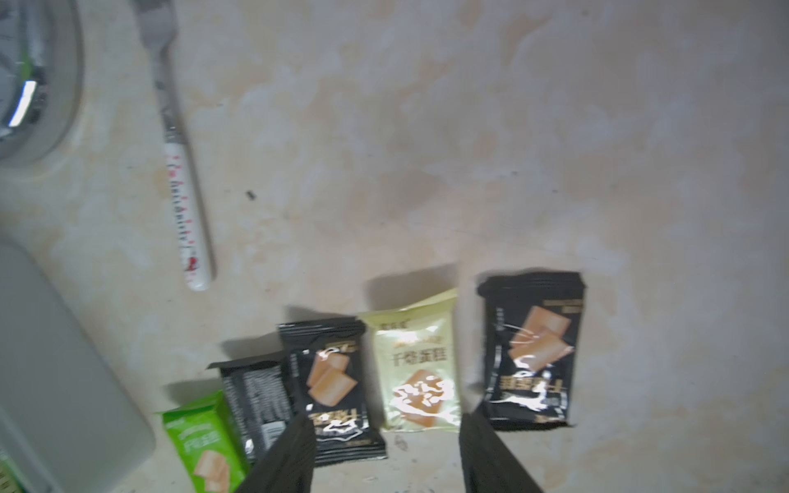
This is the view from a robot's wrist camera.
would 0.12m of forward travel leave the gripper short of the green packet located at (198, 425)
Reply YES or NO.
NO.
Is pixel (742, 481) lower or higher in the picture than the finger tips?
Pixel (742, 481) is lower in the picture.
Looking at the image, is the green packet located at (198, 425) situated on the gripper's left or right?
Confirmed: left.
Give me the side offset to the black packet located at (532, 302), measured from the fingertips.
Should be 0.071m right.
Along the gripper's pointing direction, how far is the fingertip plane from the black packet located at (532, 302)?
0.053m along the approach axis.
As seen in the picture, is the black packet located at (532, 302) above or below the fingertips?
The black packet located at (532, 302) appears above the fingertips in the picture.
